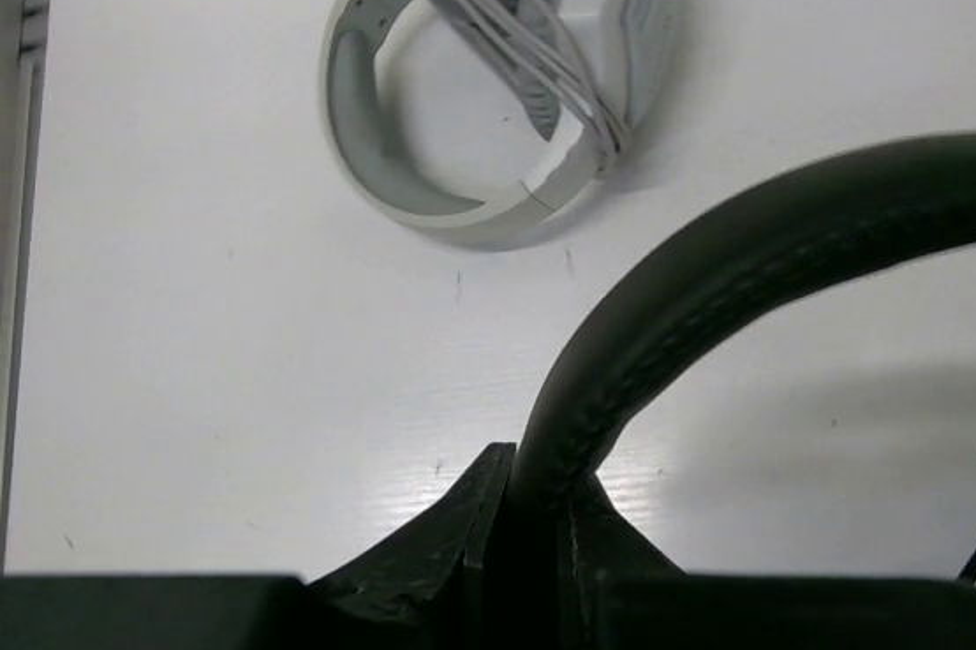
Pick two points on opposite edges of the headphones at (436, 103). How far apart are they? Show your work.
True size ≈ 17.8 cm
Endpoints: (321, 103), (650, 103)
Apparent size = 650 − 321 = 329 px
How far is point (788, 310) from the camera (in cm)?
35.0
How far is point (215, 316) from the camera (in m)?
0.421
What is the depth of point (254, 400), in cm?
40.6
